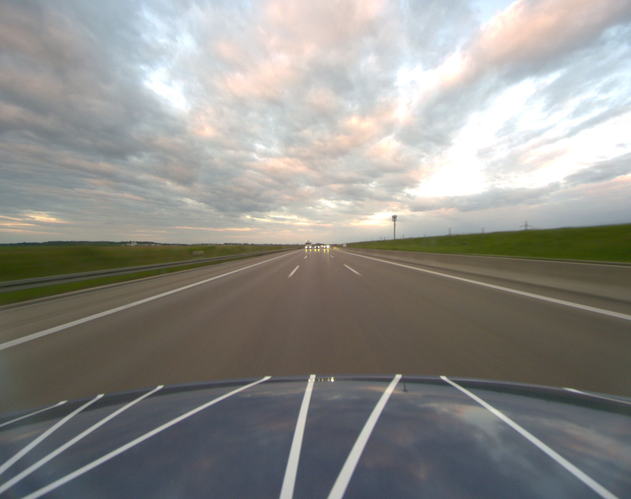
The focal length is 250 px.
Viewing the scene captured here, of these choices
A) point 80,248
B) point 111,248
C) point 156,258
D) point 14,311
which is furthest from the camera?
point 156,258

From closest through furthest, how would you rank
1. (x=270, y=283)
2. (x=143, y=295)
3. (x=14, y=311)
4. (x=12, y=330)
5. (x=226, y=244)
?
(x=12, y=330), (x=14, y=311), (x=143, y=295), (x=270, y=283), (x=226, y=244)

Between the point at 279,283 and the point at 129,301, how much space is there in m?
5.47

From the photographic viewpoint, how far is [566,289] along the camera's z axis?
23.4ft

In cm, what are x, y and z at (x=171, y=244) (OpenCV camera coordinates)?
(-1264, -42, 2216)

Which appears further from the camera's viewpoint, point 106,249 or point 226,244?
point 226,244

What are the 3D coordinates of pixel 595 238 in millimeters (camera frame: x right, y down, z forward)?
(31048, -1193, 28466)

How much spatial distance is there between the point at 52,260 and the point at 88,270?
1.34 m

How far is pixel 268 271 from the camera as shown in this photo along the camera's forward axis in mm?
16552

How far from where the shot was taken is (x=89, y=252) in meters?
13.8

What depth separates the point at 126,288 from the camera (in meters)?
11.2

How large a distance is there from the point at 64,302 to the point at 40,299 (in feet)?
2.44

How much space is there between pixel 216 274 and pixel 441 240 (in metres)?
60.2

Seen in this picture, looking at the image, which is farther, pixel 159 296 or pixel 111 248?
pixel 111 248

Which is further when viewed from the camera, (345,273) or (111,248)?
(111,248)

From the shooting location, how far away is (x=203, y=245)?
1121 inches

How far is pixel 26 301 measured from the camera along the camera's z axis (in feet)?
26.0

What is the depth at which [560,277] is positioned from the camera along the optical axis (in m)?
7.45

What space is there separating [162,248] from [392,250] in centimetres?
2030

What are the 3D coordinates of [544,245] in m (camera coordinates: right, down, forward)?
(29.66, -0.50, 33.22)

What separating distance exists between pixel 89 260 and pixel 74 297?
5747 mm

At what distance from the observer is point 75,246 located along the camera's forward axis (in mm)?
13608

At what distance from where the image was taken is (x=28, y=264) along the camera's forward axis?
10.5m
